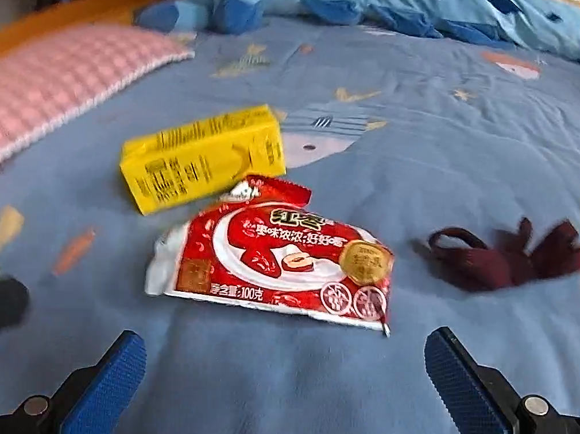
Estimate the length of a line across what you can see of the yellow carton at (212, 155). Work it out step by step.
Real size: about 12.0 cm
Edge pixels: (124, 182), (281, 135)
Apparent size = sqrt((281 - 124)^2 + (182 - 135)^2) = 164 px
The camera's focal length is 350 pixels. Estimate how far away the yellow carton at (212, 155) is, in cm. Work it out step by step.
Depth = focal length * real size / apparent size = 350 * 12.0 / 164 = 25.6 cm
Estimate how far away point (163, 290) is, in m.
0.166
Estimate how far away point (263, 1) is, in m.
0.808
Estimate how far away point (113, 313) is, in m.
0.192
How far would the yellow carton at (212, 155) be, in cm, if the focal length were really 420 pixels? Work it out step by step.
Depth = focal length * real size / apparent size = 420 * 12.0 / 164 = 30.7 cm
